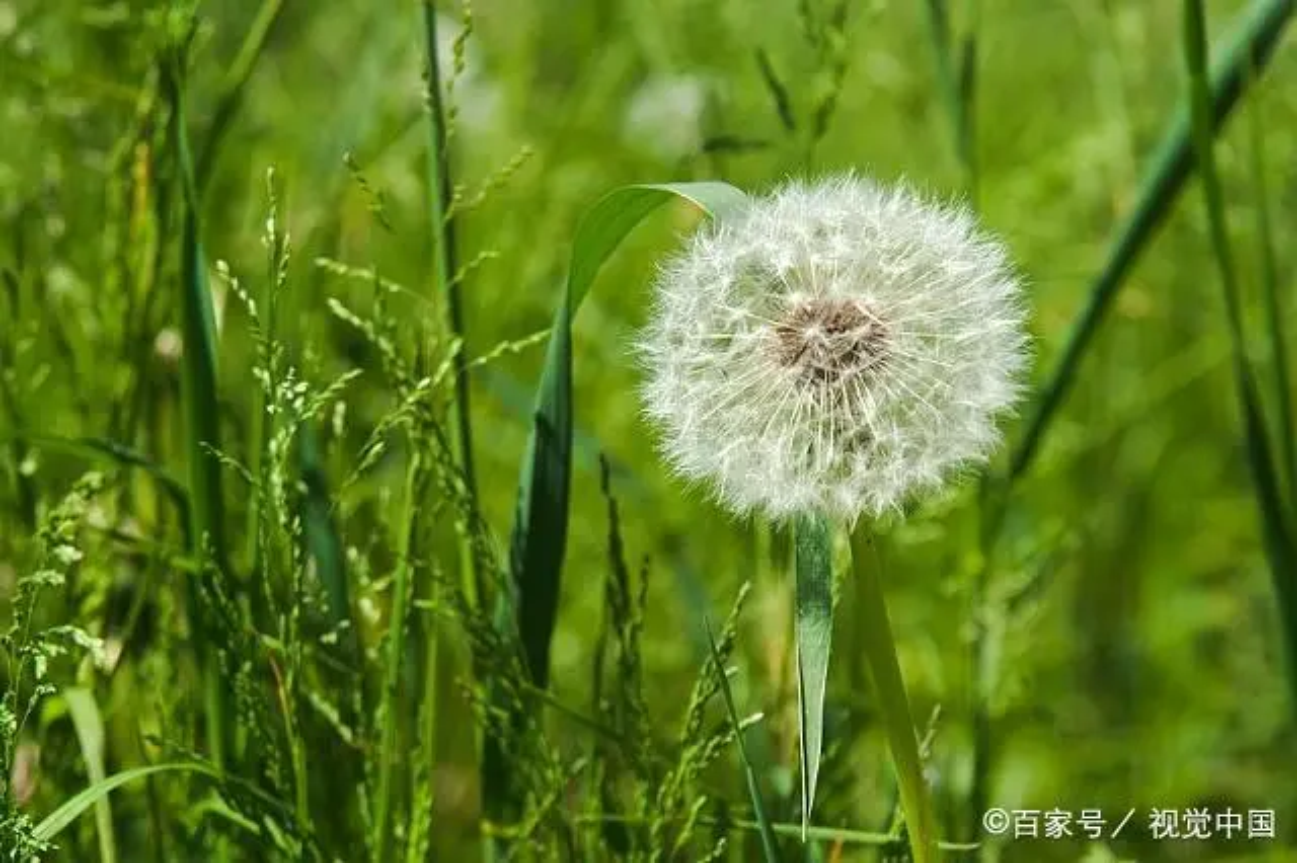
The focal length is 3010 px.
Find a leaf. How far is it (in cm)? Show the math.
Position in the image: (556, 444)
Edge pixels: (489, 809), (635, 189)
Span in the image = sqrt((635 - 489)^2 + (809 - 189)^2) = 637 px
Actual span ≈ 8.6 cm
Depth = focal length * actual span / span in the image = 3010 * 8.6 / 637 = 40.6 cm
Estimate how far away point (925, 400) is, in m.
0.364
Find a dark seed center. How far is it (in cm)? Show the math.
Position in the image: (829, 341)
Edge pixels: (775, 341), (886, 341)
Span in the image = 886 - 775 = 111 px
Actual span ≈ 1.4 cm
Depth = focal length * actual span / span in the image = 3010 * 1.4 / 111 = 38.0 cm
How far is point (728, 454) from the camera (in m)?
0.370
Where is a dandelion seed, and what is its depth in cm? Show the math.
Position in the image: (833, 351)
Edge pixels: (647, 404), (1020, 290)
Span in the image = sqrt((1020 - 647)^2 + (404 - 290)^2) = 390 px
Actual span ≈ 4.8 cm
Depth = focal length * actual span / span in the image = 3010 * 4.8 / 390 = 37.0 cm
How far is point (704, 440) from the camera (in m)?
0.373
